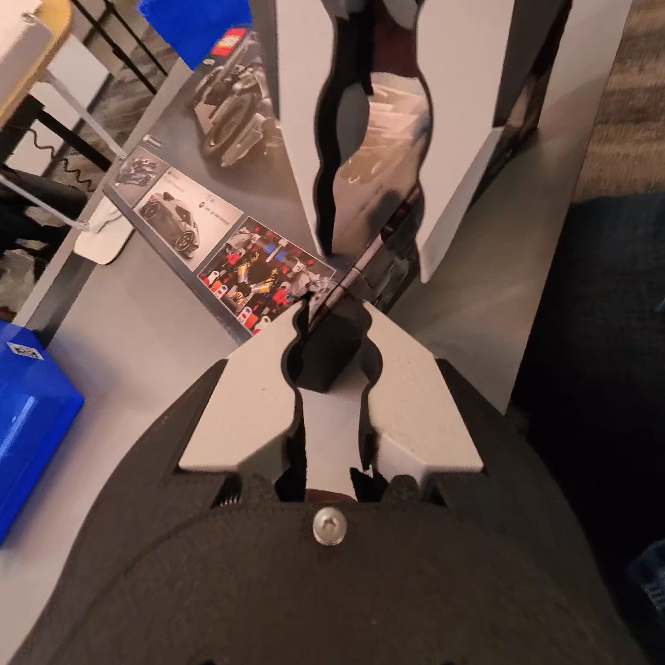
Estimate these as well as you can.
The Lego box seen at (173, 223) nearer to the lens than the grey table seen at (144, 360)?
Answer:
Yes.
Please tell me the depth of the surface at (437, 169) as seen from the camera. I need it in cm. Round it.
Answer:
Approximately 10 centimeters.
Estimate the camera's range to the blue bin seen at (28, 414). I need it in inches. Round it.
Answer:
Approximately 11 inches.
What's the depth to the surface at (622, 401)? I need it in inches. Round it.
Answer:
Approximately 7 inches.
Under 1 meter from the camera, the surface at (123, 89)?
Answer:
No.
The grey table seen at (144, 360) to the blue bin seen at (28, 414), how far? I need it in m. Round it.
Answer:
Approximately 0.11 meters.
